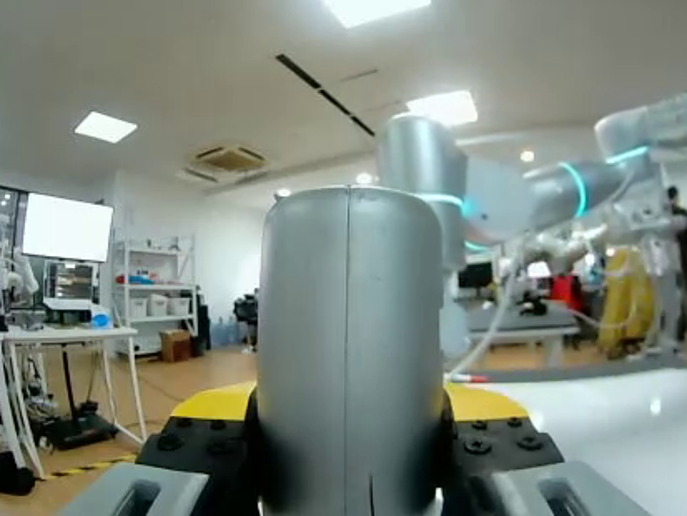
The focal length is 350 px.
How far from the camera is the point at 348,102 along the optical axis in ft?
9.98

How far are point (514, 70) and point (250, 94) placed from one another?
2.30 m

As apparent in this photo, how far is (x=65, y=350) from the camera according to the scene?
1.59 metres

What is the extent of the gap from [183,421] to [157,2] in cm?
243.7

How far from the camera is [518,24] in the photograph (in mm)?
1827

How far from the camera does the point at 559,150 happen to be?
3.85 m

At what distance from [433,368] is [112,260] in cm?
501.6

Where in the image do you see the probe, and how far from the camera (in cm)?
(351, 357), 7.7 cm

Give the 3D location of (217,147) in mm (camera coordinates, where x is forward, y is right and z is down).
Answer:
(3828, -1502, -1284)

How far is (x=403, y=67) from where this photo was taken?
2.49m

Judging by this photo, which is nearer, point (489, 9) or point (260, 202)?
point (489, 9)

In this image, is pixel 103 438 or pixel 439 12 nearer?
pixel 103 438

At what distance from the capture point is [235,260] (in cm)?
557.4

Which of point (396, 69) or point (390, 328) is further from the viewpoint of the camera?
point (396, 69)

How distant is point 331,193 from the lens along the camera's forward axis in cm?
8.3

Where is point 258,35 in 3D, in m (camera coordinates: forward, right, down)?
(2.022, -0.599, -1.510)

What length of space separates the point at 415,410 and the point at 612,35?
3.07 metres

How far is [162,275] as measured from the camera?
14.958ft
